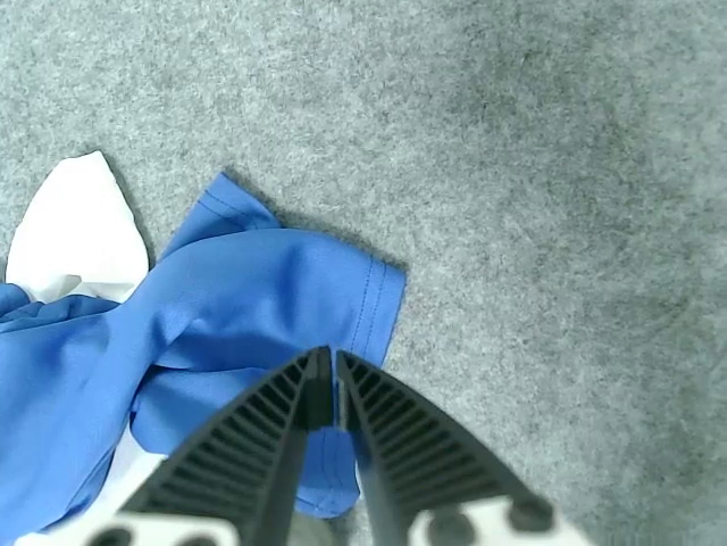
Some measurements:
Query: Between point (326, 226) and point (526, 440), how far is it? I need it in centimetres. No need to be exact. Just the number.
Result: 15
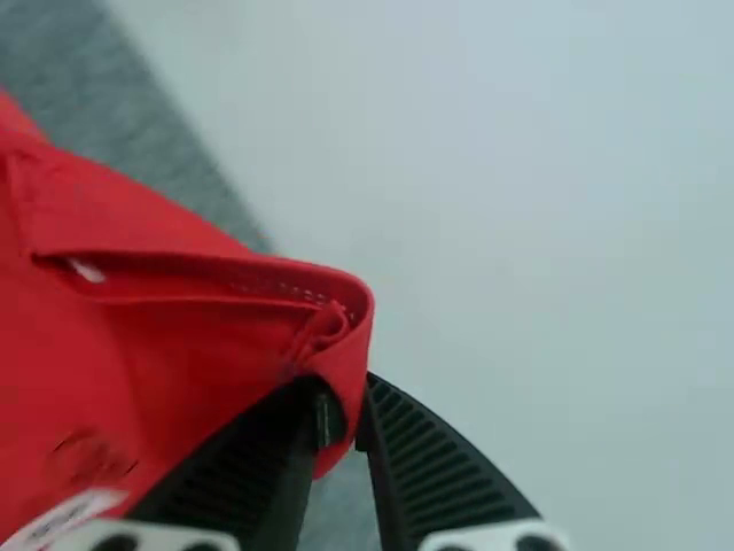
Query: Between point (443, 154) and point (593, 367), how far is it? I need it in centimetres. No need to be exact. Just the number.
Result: 17
